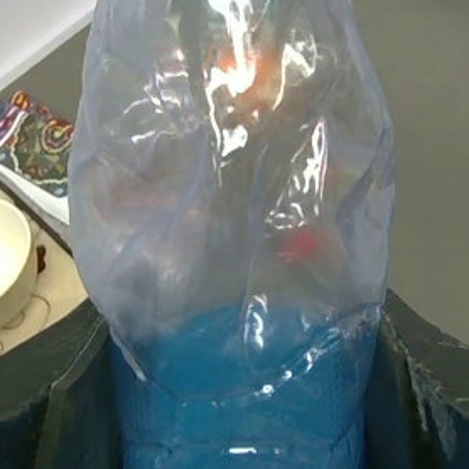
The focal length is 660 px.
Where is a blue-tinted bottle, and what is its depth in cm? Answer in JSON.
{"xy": [231, 177], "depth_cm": 8.9}
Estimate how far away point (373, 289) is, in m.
0.101
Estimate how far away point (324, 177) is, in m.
0.093
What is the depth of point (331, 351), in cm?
9.4
